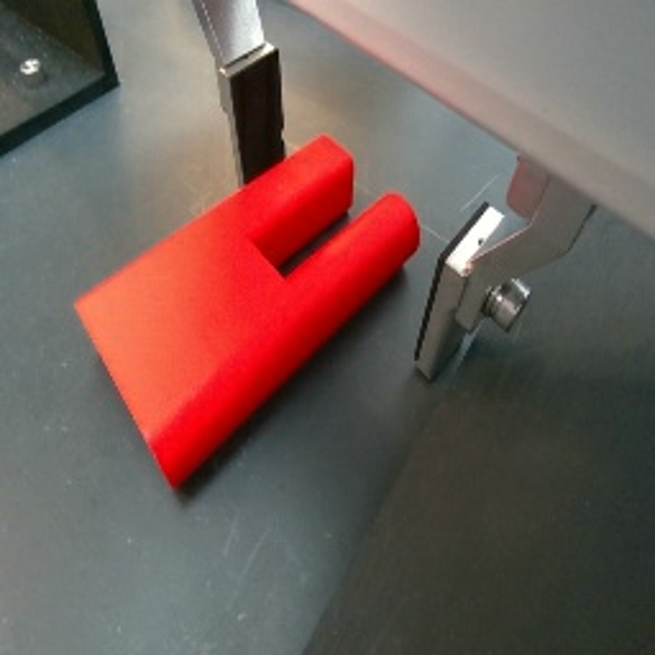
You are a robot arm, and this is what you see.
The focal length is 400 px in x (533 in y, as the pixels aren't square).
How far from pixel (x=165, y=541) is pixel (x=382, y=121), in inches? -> 6.7 inches
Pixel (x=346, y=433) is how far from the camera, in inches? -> 4.7 inches
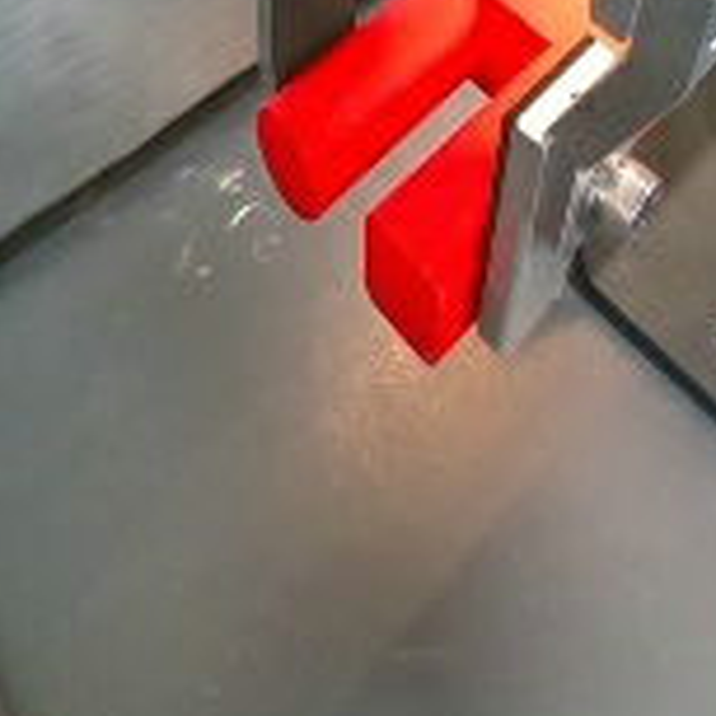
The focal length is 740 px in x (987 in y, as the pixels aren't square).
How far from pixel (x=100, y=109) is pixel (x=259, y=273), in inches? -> 3.1 inches
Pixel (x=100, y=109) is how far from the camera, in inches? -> 10.8 inches
